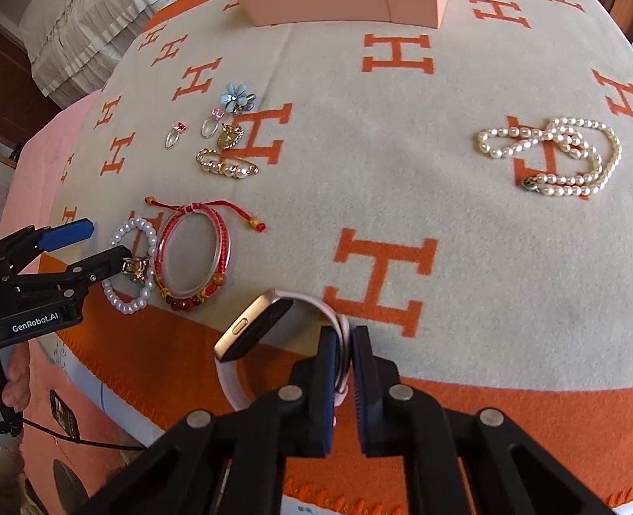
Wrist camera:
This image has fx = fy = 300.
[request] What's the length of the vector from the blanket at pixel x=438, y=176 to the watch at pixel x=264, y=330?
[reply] ~0.111 metres
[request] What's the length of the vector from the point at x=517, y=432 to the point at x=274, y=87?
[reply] ~0.218 metres
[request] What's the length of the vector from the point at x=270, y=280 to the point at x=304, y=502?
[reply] ~0.119 metres
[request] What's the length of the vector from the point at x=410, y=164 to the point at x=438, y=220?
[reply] ~0.032 metres
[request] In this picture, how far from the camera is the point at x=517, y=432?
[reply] ~0.047 metres
